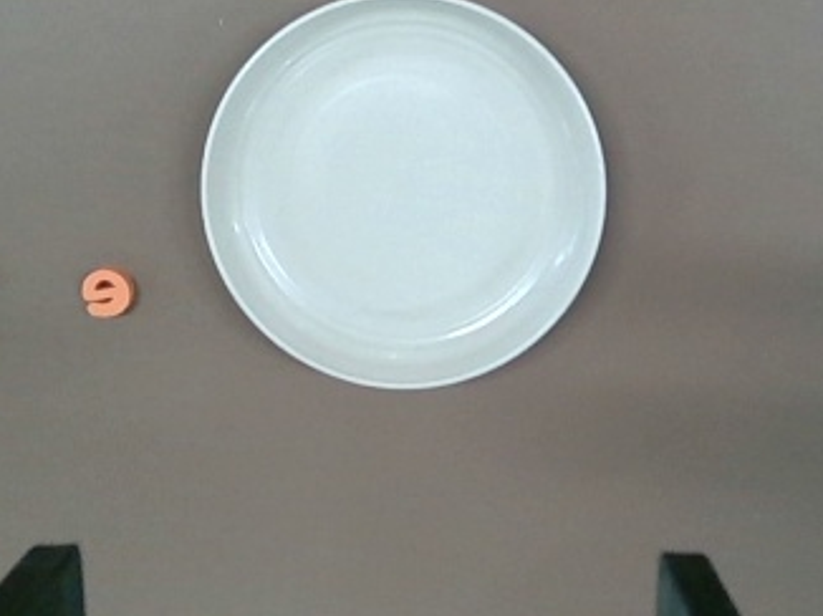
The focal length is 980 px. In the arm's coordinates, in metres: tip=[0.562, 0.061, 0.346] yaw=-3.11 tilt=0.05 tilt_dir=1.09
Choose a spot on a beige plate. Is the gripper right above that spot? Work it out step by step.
Beige plate: pixel (405, 190)
Spot straight below the gripper: (432, 226)
Error right in the picture ≈ -0.013 m
Error up in the picture ≈ 0.018 m
Picture right, in the arm's axes = (cos(yaw), sin(yaw)) = (cos(-3.11), sin(-3.11)) = (-1.000, -0.032)
Picture up, in the arm's axes = (-sin(yaw), cos(yaw)) = (0.032, -1.000)
Move = error right × picture right + error up × picture up = -0.013 × (-1.000, -0.032) + 0.018 × (0.032, -1.000) = (0.014, -0.018) m
New position = tip + move = (0.562, 0.061) + (0.014, -0.018) = (0.576, 0.043) m
Length of the move = √(0.014² + (-0.018)²) = 0.023 m
Lined up (within 0.02 m)? 0.023 ≥ 0.02, so no
